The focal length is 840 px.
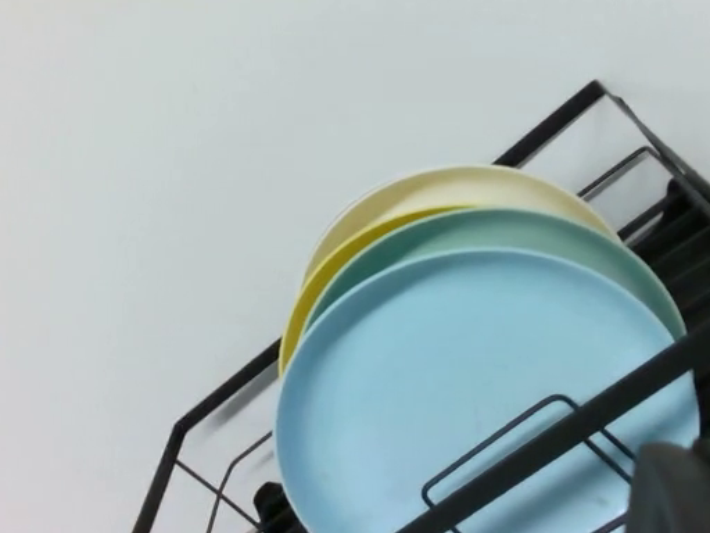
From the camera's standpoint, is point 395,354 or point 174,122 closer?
point 395,354

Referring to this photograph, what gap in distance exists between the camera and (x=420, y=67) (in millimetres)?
526

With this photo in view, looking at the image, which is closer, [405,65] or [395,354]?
[395,354]

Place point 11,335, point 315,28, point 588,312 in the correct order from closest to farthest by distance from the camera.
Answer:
point 588,312 < point 315,28 < point 11,335

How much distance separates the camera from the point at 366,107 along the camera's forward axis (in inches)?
21.27

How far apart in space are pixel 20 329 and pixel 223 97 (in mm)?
250

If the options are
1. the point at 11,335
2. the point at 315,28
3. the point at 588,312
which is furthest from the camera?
the point at 11,335

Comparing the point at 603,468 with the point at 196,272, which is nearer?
the point at 603,468

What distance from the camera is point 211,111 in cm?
55.0

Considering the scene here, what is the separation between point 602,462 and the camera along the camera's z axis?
14.15 inches

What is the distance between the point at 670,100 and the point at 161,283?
1.201 ft

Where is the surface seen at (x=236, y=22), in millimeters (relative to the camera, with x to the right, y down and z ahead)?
(-73, -150, 524)

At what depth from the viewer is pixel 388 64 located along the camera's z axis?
20.74 inches

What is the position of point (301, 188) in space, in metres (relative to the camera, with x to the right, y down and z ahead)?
(-0.036, -0.053, 0.569)

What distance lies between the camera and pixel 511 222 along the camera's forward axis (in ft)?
1.239

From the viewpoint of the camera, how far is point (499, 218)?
1.239ft

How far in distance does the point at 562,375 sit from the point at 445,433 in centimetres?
5.7

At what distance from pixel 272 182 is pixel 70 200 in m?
0.144

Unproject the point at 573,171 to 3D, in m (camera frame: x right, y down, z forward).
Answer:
(0.143, -0.062, 0.553)

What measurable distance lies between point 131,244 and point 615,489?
0.377 metres

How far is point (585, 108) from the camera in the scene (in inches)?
20.76

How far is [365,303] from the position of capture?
0.359m

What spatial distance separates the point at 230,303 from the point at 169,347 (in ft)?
0.212
